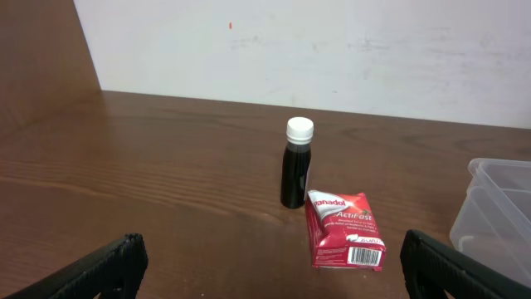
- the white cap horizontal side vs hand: Right.
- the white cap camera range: 12 in.
